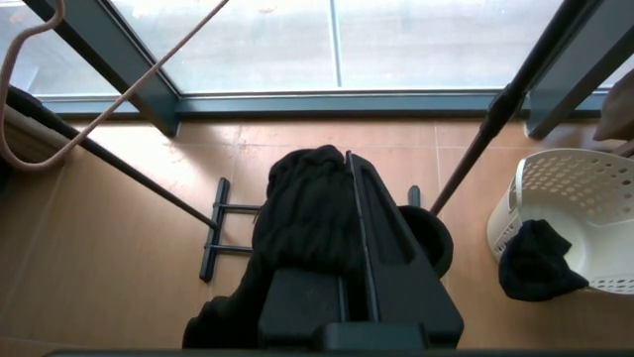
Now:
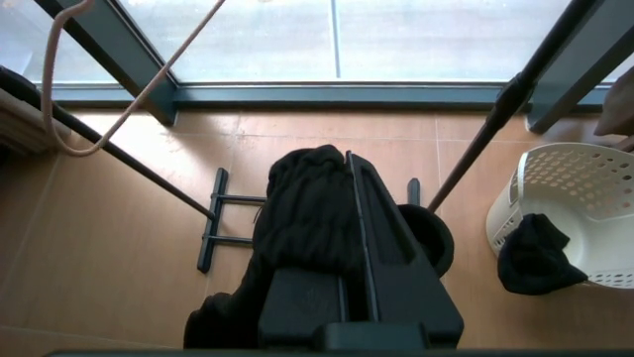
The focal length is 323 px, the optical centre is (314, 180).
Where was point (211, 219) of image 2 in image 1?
[213, 228]
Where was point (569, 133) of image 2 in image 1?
[567, 138]
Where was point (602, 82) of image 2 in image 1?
[599, 88]
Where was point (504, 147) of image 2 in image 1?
[504, 153]
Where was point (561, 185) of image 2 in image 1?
[560, 191]
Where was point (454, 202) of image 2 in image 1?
[454, 209]
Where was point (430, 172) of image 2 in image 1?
[430, 179]
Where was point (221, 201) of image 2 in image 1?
[223, 211]
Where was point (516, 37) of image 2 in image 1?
[512, 45]
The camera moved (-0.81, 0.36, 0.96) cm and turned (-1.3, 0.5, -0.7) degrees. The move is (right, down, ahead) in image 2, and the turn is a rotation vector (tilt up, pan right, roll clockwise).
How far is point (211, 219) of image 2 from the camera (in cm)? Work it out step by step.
In image 1: (213, 228)
Lens distortion: small
Corrected for the turn = (213, 228) rotated by (1.3, -0.5, 0.7) degrees = (210, 219)
Parallax in x = 210 - 211 = -1 px, too small to triangulate
Depth by eye ≈ 121.2 cm
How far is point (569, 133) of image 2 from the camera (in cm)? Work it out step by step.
In image 1: (567, 138)
Lens distortion: small
Corrected for the turn = (567, 138) rotated by (1.3, -0.5, 0.7) degrees = (564, 134)
Parallax in x = 564 - 569 = -5 px, too small to triangulate
Depth by eye ≈ 121.9 cm
